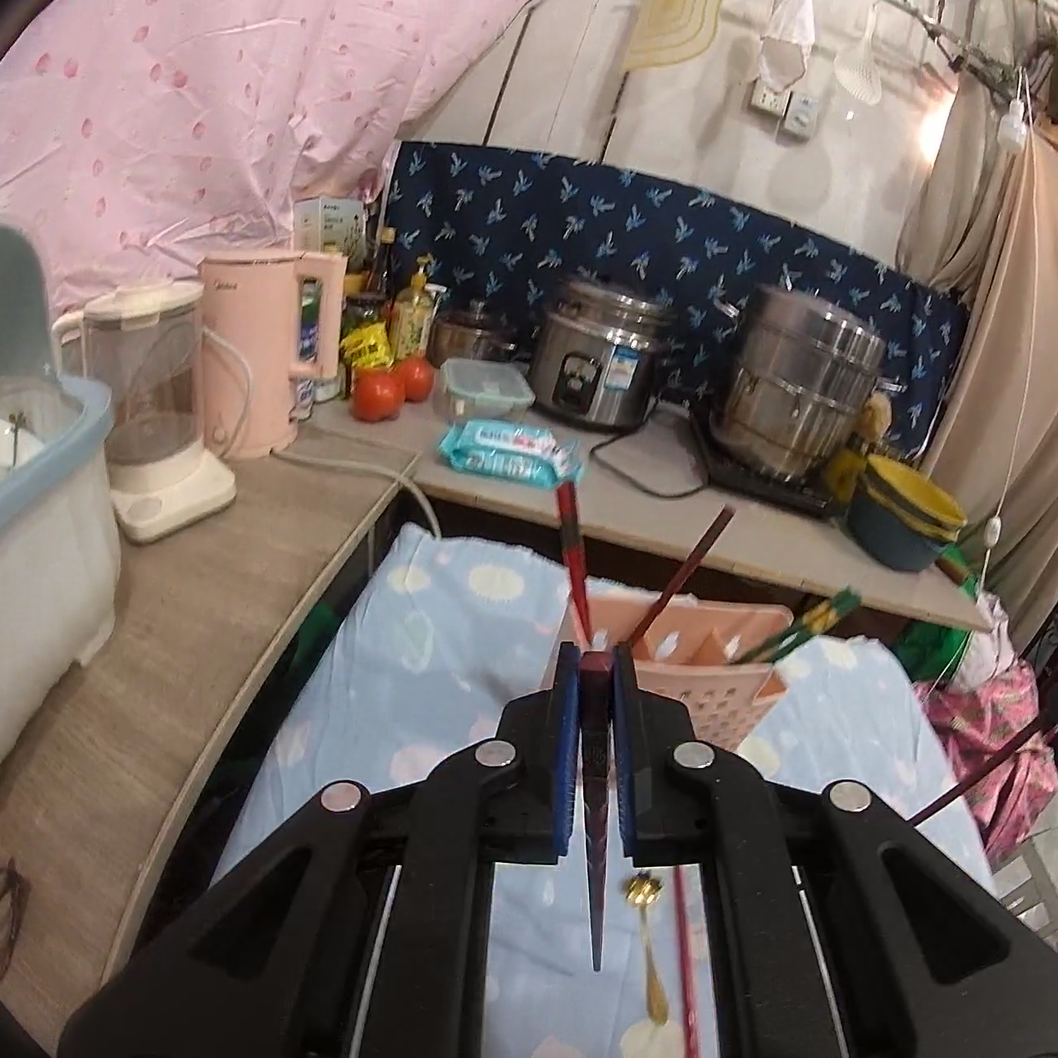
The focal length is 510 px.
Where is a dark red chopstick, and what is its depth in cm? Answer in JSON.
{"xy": [568, 515], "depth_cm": 28.6}
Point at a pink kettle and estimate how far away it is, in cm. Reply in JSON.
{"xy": [254, 289], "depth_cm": 40.4}
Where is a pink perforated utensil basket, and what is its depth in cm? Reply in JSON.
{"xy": [727, 700], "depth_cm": 32.7}
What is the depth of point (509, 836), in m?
0.06
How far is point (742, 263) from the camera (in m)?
0.98
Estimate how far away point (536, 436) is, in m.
0.73
